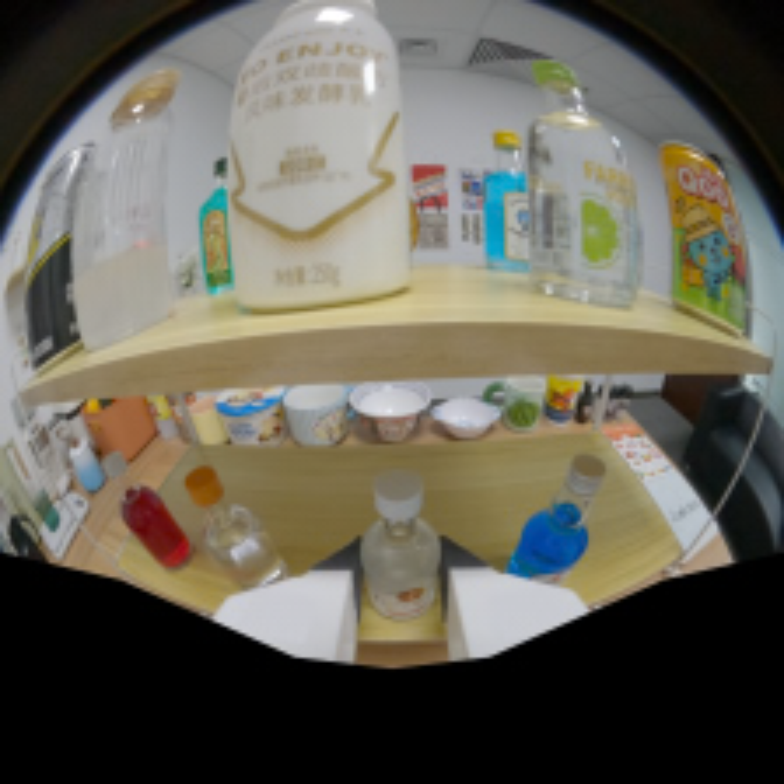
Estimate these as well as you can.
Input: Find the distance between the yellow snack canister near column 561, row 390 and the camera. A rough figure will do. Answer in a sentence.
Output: From the lens, the yellow snack canister near column 561, row 390 is about 541 mm away.
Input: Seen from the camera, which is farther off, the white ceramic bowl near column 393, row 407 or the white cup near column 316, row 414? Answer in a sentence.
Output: Of the white ceramic bowl near column 393, row 407 and the white cup near column 316, row 414, the one sitting further away is the white ceramic bowl.
